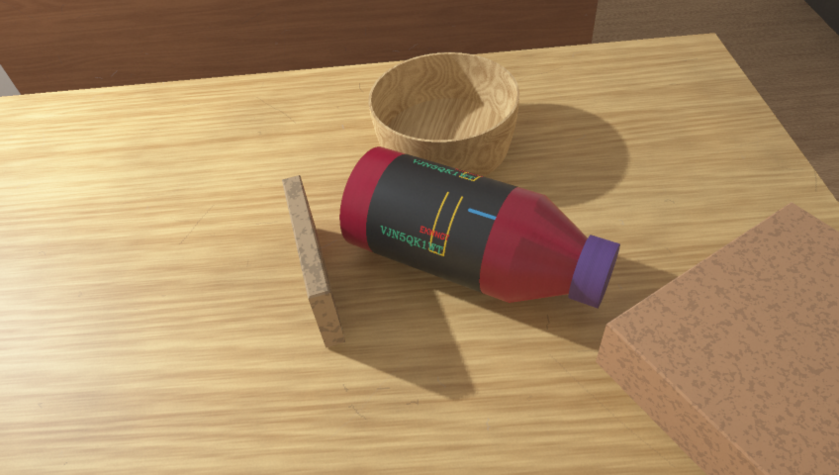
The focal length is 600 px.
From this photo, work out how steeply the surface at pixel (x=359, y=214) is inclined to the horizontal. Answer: 60°
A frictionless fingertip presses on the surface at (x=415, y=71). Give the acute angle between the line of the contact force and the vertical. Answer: 86°
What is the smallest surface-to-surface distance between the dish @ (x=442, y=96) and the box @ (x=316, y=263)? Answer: 2.2 in
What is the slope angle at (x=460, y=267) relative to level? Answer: 81°
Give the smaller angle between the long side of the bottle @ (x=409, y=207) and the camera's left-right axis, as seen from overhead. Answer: 28°
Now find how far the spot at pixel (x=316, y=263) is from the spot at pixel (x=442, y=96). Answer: 7.0 in
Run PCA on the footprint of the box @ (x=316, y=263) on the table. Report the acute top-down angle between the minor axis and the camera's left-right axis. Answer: 12°
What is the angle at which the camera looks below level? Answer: 48°
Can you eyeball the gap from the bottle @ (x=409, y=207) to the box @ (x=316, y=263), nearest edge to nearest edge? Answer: 0.5 in
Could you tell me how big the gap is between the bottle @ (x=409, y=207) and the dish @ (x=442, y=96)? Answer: 0.5 in
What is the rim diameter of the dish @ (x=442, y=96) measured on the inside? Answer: 3.3 in
